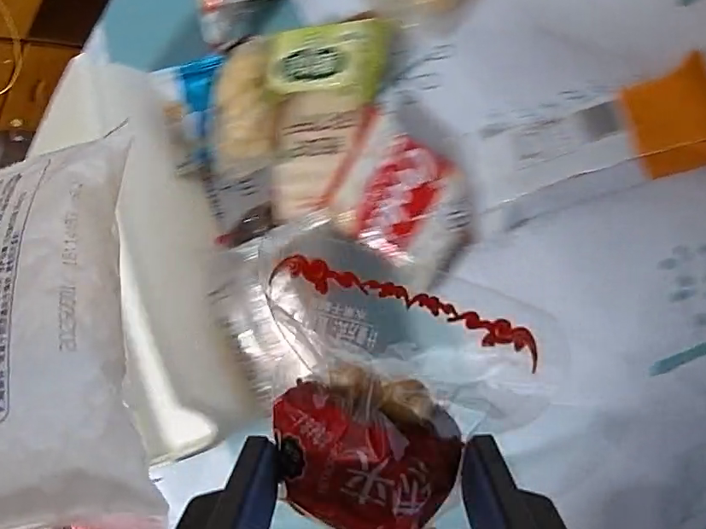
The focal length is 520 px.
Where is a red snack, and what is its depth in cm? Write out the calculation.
Position in the image: (364, 473)
Edges: (279, 446), (453, 485)
Apparent span = sqrt((453 - 279)**2 + (485 - 446)**2) = 178 px
Real span ~ 4.0 cm
Depth = focal length * real span / apparent span = 520 * 4.0 / 178 = 11.7 cm
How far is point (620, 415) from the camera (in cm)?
21.9
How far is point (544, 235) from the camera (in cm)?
23.1
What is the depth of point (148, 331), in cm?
26.5
